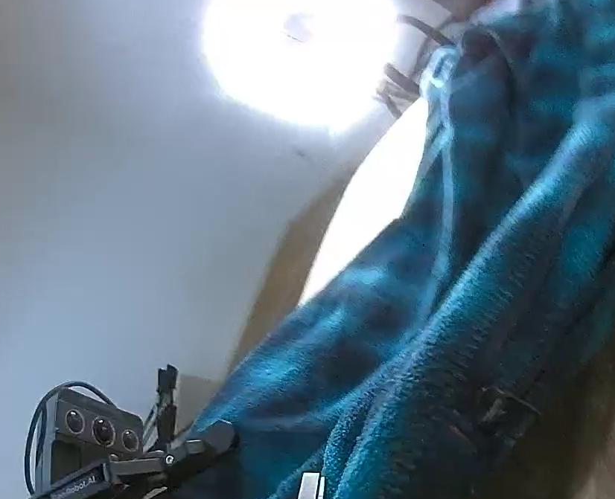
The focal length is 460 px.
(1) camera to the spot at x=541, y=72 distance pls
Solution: 24.5 cm
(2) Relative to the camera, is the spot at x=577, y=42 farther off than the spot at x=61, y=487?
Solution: yes
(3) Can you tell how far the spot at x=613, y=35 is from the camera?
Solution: 21.1 cm
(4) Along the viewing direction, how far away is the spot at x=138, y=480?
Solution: 19.1 cm
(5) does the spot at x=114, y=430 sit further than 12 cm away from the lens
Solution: yes
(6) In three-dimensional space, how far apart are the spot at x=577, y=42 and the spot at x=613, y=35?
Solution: 2.6 cm
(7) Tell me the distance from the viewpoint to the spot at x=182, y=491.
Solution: 21.1 cm
